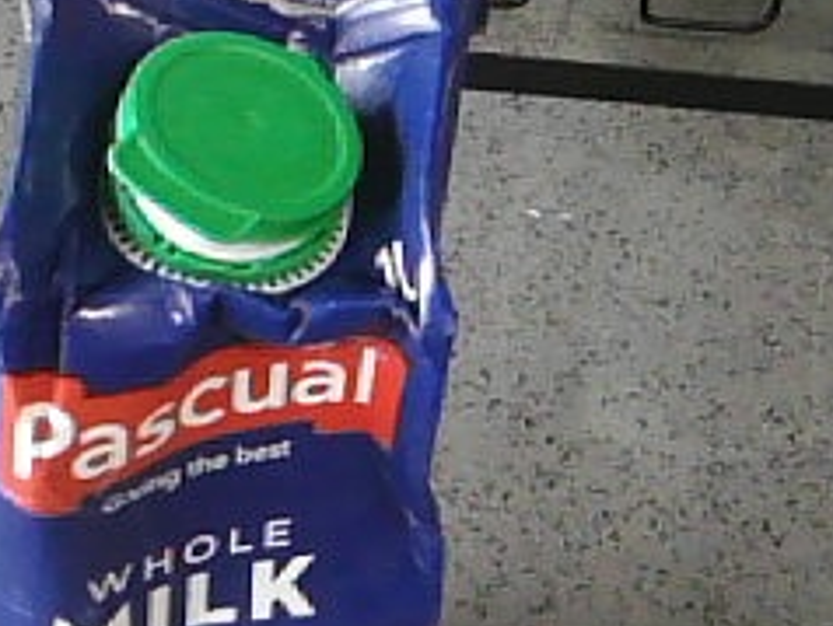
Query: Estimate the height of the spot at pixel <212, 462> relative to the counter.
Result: Around 151 millimeters.
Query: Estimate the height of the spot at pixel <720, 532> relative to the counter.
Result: Around 0 millimeters.
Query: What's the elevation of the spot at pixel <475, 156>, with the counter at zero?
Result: Around 0 millimeters.
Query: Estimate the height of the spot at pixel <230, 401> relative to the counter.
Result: Around 160 millimeters.
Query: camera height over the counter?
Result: Around 338 millimeters.
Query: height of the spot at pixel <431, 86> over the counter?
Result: Around 190 millimeters.
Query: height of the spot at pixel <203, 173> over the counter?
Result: Around 192 millimeters.
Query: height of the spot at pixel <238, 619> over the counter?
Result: Around 123 millimeters.
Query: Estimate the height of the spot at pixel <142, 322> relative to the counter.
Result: Around 176 millimeters.
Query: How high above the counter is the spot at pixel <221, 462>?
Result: Around 150 millimeters.
